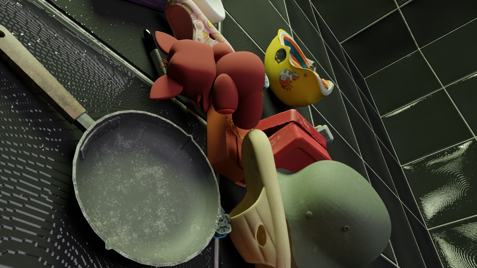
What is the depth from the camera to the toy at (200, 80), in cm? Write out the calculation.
Edge pixels: (155, 38), (265, 75)
Actual size across the view ≈ 20.0 cm
Size in pixels = √((265 − 155)² + (75 − 38)²) = 116 px
Focal length ≈ 340 px
Distance from the camera = focal length × actual size ÷ size in pixels = 340 × 20.0 ÷ 116 = 58.6 cm
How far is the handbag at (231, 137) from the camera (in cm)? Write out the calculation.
Edge pixels: (211, 100), (244, 186)
Actual size across the view ≈ 18.1 cm
Size in pixels = √((244 − 211)² + (186 − 100)²) = 92 px
Distance from the camera = focal length × actual size ÷ size in pixels = 340 × 18.1 ÷ 92 = 66.9 cm
